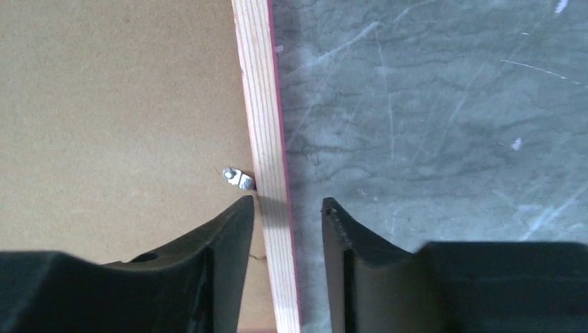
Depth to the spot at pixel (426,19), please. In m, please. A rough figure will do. 0.14 m
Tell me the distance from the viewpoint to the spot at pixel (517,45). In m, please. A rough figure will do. 0.14 m
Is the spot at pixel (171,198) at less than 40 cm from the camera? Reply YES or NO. YES
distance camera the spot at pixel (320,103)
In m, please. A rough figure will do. 0.15 m
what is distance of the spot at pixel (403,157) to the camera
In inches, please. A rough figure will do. 6 in
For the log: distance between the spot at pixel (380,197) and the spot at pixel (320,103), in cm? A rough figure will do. 6 cm
